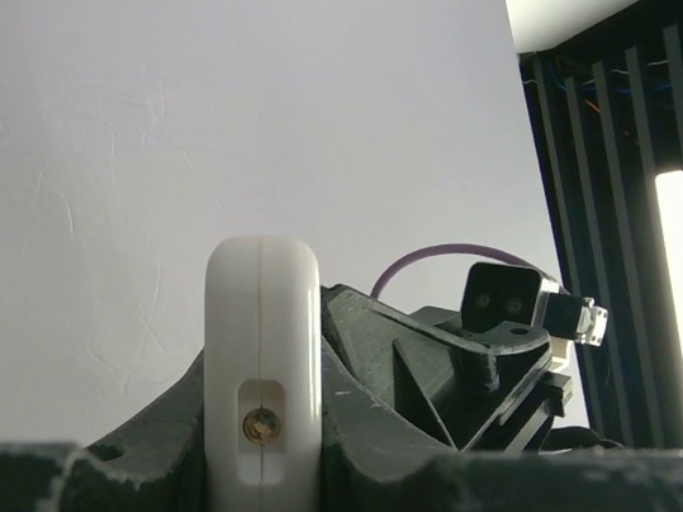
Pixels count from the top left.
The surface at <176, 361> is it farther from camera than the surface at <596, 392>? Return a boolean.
False
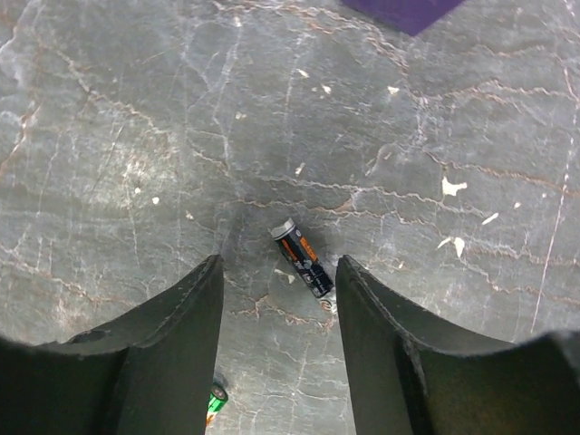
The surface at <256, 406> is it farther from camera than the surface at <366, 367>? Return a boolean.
True
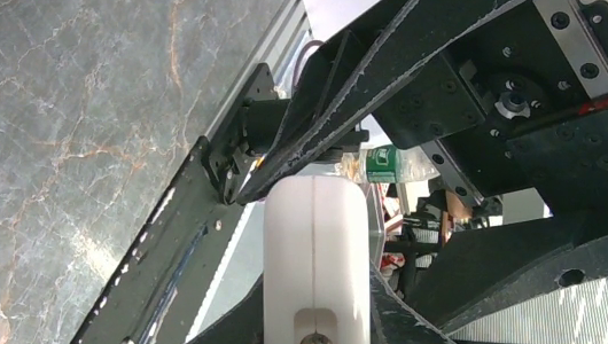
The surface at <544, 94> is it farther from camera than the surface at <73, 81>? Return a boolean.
False
